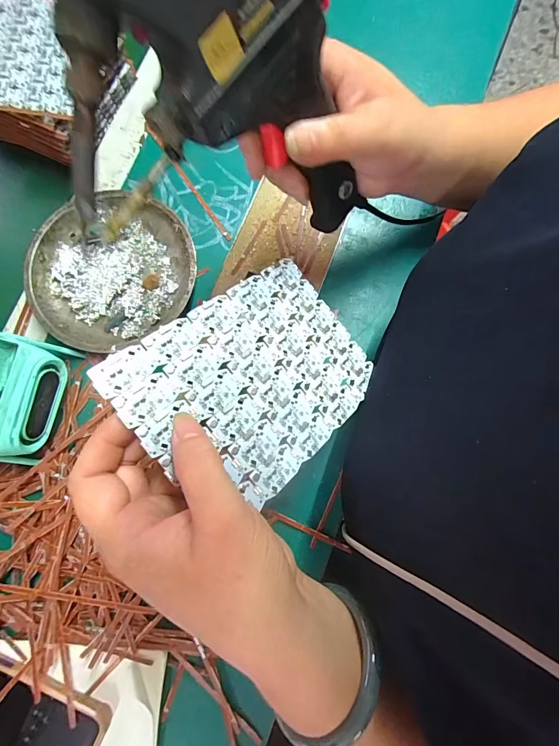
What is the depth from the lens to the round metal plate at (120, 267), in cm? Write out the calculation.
Edges: (24, 275), (197, 275)
Real size across the line of sight ≈ 15.4 cm
Size in the image = 197 − 24 = 173 px
Focal length ≈ 360 px
Distance = focal length × real size ÷ size in the image = 360 × 15.4 ÷ 173 = 32.0 cm
